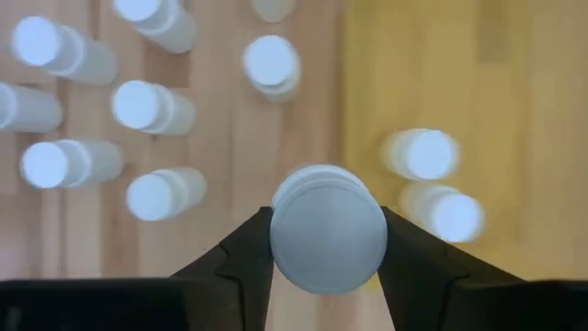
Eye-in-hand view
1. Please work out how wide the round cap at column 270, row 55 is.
4 cm
